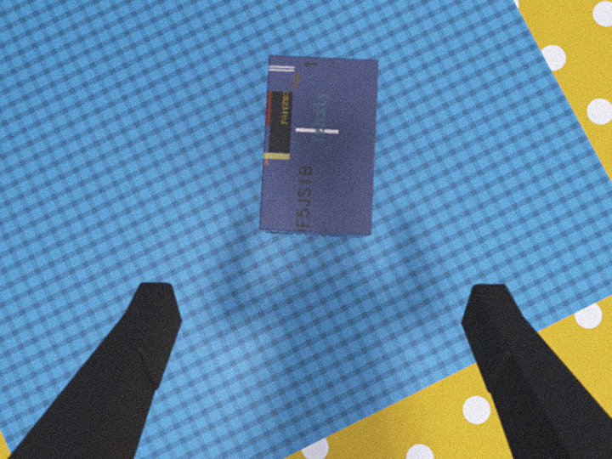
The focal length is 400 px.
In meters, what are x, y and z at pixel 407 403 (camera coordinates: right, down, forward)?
(0.057, 0.098, 0.224)

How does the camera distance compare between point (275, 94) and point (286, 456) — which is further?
point (286, 456)

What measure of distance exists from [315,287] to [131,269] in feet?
0.349

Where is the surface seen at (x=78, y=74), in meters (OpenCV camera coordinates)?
(-0.134, -0.091, 0.235)

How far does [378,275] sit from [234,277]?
0.271ft

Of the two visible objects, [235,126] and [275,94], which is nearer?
[275,94]

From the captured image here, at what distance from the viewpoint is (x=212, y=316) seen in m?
0.227

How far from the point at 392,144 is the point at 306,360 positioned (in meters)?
0.133

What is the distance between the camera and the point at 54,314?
0.228 metres

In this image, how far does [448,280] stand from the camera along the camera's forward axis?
22.7cm

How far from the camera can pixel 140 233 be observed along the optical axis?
0.230m

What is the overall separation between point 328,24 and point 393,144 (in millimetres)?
81

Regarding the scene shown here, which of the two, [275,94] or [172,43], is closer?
[275,94]

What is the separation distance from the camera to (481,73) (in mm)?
233

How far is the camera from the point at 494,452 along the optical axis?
0.729 ft

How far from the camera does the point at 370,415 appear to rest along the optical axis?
0.733 feet

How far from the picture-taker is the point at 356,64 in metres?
0.191

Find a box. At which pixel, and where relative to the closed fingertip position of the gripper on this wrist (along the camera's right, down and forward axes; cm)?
(319, 146), offset (0.2, -5.9, 8.4)
